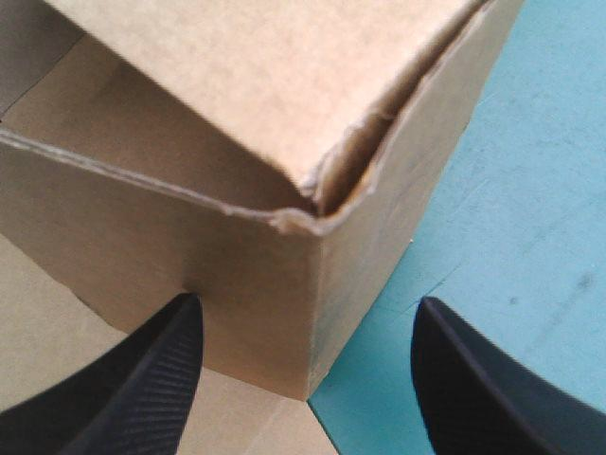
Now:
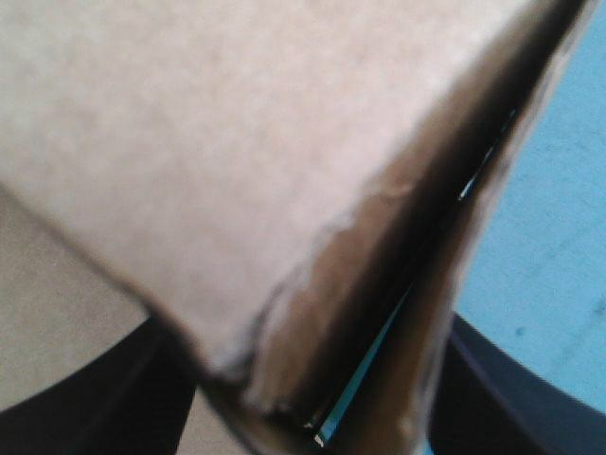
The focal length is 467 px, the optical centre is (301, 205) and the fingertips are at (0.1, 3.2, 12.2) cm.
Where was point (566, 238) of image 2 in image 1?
[554, 220]
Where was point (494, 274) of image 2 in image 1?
[492, 251]
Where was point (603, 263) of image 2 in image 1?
[586, 242]
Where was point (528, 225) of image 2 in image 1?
[521, 209]
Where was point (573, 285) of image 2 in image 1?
[560, 261]
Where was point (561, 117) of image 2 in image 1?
[551, 116]
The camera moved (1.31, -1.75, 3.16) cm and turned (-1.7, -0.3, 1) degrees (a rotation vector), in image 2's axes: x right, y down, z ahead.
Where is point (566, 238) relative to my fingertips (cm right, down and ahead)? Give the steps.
In image 1: (554, 220)
Lens distortion: small
Corrected for the turn = (554, 220) rotated by (1.7, 0.3, -1) degrees = (557, 202)
Disparity in y = 202 − 238 = -36 px
Pixels from centre = 202 − 205 = -3 px
Depth = (focal length × move down − pixels from centre × move ahead) ÷ disparity = (467 × (-1.75) − (-3) × 3.16) ÷ (-36) = (-817.25 − (-9.48)) ÷ (-36) = -807.77 ÷ (-36) = 22.4 cm
Right of the camera = (x − centre x) × depth ÷ focal length = (566 − 301) × 22.4 ÷ 467 = 12.7 cm
Down from the camera = (y − centre y) × depth ÷ focal length = (238 − 205) × 22.4 ÷ 467 = 1.6 cm
Offset = (right, down, depth) − fingertips = (12.7, 1.6, 22.4) − (0.1, 3.2, 12.2) = (12.6, -1.6, 10.2) cm
Would closing now pinch that exact spot? no
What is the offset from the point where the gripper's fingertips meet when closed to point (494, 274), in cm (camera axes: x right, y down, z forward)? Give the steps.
In image 1: (492, 251)
Lens distortion: small
Corrected for the turn = (492, 251) rotated by (1.7, 0.3, -1) degrees = (495, 234)
Disparity in y = 234 − 274 = -40 px
Pixels from centre = 234 − 205 = 29 px
Depth = (focal length × move down − pixels from centre × move ahead) ÷ disparity = (467 × (-1.75) − 29 × 3.16) ÷ (-40) = (-817.25 − 91.64) ÷ (-40) = -908.89 ÷ (-40) = 22.7 cm
Right of the camera = (x − centre x) × depth ÷ focal length = (494 − 301) × 22.7 ÷ 467 = 9.4 cm
Down from the camera = (y − centre y) × depth ÷ focal length = (274 − 205) × 22.7 ÷ 467 = 3.4 cm
Offset = (right, down, depth) − fingertips = (9.4, 3.4, 22.7) − (0.1, 3.2, 12.2) = (9.3, 0.2, 10.5) cm
Would closing now pinch that exact spot? no
